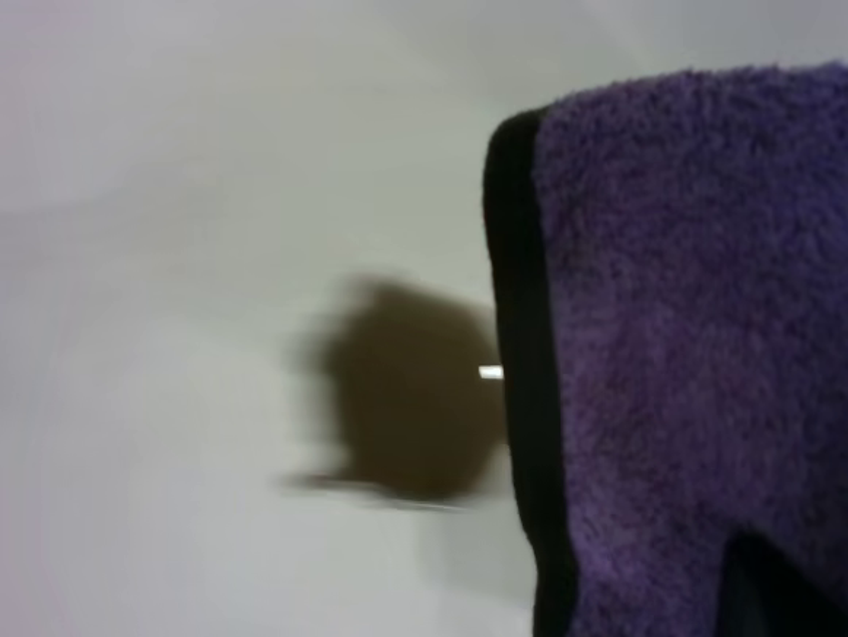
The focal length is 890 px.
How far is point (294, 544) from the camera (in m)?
0.205
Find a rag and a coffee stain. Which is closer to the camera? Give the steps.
Rag: pixel (729, 380), depth ≈ 10.7 cm
Coffee stain: pixel (416, 411), depth ≈ 19.9 cm
Comparison: 10.7 < 19.9
Closer to the camera: rag
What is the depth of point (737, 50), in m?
0.186
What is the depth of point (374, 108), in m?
0.194
